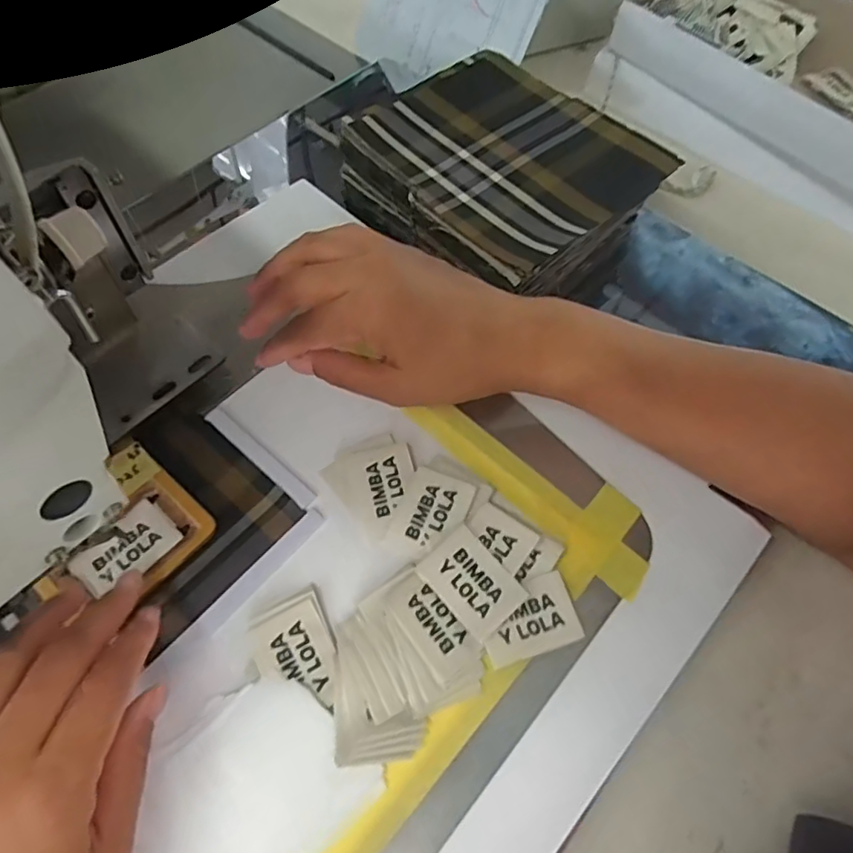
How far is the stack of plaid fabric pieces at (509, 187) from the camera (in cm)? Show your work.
Edge pixels: (344, 120), (591, 255)
Actual size: about 19.2 cm
Apparent size = sqrt((591 - 344)^2 + (255 - 120)^2) = 281 px
Focal length: about 590 px
Distance from the camera = focal length * actual size / apparent size = 590 * 19.2 / 281 = 40.3 cm
